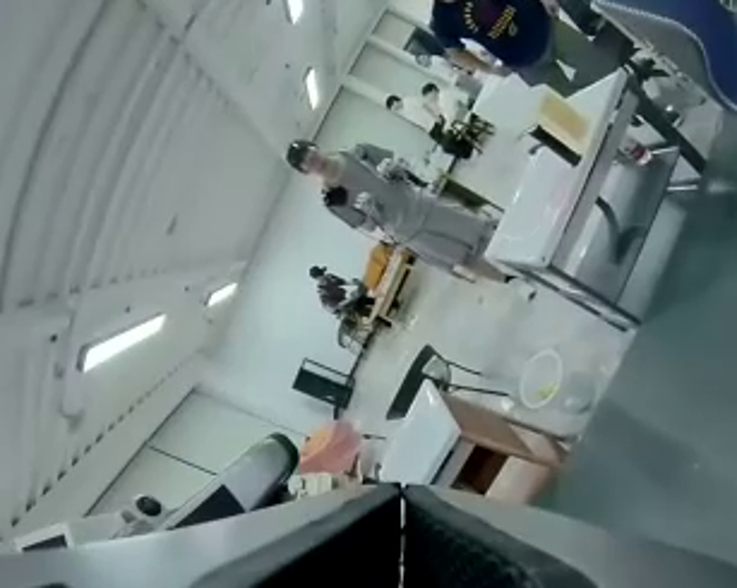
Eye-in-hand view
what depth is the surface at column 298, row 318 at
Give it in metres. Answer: about 4.98 metres
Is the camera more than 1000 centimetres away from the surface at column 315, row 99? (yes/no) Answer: no
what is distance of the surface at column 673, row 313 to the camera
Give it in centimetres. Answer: about 89 centimetres
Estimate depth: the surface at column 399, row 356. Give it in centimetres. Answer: about 419 centimetres
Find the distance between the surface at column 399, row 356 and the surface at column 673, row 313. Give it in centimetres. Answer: about 341 centimetres
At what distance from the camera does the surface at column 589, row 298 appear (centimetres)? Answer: about 107 centimetres
